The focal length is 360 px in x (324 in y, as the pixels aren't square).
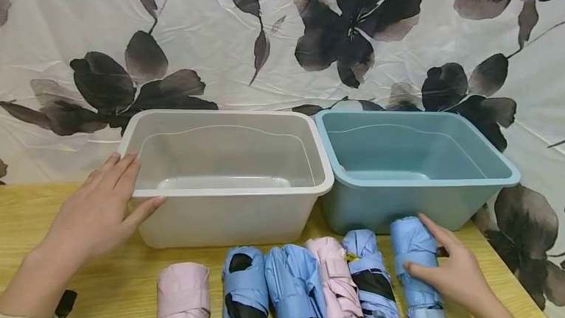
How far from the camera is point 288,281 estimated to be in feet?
1.700

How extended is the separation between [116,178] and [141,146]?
17.6 cm

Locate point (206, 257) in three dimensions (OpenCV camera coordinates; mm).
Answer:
(-125, 180, 608)

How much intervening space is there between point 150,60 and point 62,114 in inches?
7.42

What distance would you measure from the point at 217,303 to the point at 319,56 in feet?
1.539

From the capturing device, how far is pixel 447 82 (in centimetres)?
68.5

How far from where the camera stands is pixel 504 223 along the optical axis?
0.655 m

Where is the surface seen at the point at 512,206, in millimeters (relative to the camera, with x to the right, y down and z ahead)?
(401, 92, 632)

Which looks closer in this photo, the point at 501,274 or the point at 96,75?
the point at 96,75

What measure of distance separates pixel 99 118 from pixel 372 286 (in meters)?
0.548

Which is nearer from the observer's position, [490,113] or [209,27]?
[209,27]

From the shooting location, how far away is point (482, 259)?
0.663m

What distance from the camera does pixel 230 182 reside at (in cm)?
73.5

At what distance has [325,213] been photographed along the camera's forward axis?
0.693 metres

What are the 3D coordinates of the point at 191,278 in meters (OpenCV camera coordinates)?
(-0.130, 0.189, 0.530)

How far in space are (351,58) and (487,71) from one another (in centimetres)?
24.8

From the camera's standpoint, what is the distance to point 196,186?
0.728 meters

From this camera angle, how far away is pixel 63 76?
565mm

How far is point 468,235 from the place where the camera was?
700 mm

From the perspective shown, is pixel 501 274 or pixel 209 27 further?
pixel 501 274

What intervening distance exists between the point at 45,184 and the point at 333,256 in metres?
0.568
